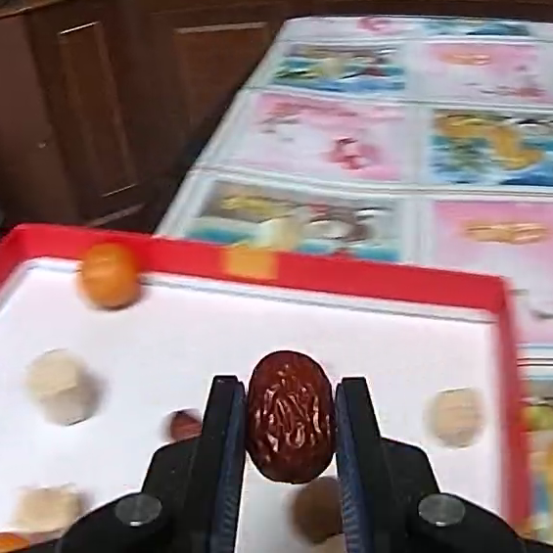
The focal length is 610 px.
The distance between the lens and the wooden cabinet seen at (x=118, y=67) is fifty-seven inches.
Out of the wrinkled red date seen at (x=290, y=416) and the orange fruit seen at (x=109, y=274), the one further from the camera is the orange fruit.
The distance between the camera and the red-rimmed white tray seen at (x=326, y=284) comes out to eleven inches.
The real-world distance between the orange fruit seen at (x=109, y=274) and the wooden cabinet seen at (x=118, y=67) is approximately fifty-one inches.
